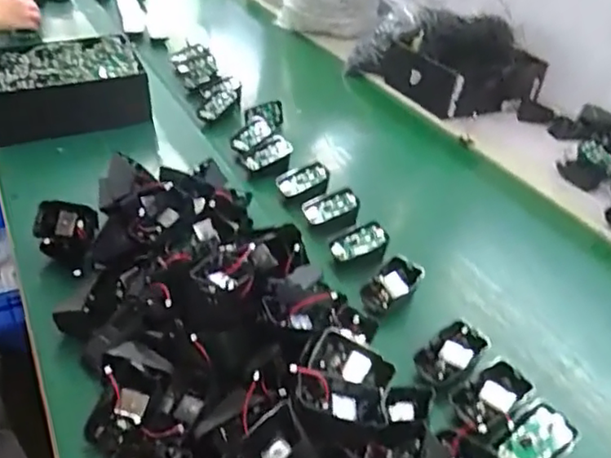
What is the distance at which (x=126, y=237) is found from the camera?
2.038ft

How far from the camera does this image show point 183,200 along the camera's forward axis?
61.4 cm

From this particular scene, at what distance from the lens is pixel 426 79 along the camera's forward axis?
109.0 cm

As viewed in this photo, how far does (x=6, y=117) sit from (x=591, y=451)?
2.955 feet

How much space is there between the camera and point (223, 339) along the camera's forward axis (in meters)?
0.52

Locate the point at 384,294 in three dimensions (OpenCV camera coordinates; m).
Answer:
(0.087, 0.073, 0.654)

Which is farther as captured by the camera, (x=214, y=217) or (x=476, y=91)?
(x=476, y=91)

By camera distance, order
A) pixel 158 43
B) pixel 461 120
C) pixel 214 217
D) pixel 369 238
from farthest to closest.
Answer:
pixel 158 43 > pixel 461 120 > pixel 369 238 > pixel 214 217

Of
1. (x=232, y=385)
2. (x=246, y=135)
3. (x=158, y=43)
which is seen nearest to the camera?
(x=232, y=385)

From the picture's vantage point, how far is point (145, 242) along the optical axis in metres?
0.62

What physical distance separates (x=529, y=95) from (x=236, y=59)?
965 mm

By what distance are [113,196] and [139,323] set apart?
0.675ft

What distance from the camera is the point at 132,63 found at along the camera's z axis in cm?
94.3

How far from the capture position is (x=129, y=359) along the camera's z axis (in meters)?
0.52

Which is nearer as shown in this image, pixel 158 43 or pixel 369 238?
pixel 369 238

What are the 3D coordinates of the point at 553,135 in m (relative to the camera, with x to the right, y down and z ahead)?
(0.445, -0.168, 1.062)

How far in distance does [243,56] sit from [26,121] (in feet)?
3.06

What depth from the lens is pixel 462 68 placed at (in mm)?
1064

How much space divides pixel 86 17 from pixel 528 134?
3.499 ft

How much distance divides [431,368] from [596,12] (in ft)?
4.30

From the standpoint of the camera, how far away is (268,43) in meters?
1.71

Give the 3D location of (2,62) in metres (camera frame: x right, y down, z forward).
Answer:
(-0.498, -0.274, 0.973)

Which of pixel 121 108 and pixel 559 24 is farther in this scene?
pixel 559 24
